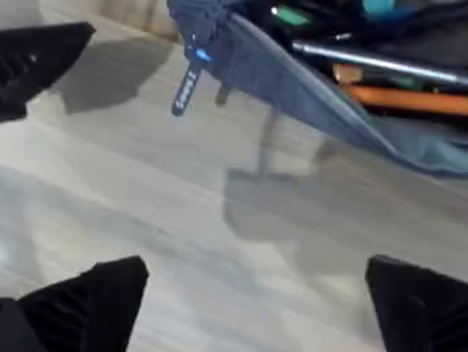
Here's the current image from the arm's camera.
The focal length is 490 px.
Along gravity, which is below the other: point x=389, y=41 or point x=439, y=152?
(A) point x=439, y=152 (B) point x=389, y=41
B
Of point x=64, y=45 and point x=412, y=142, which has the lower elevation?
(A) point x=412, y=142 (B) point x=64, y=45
A
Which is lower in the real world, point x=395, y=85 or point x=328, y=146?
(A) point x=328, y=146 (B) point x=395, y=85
A
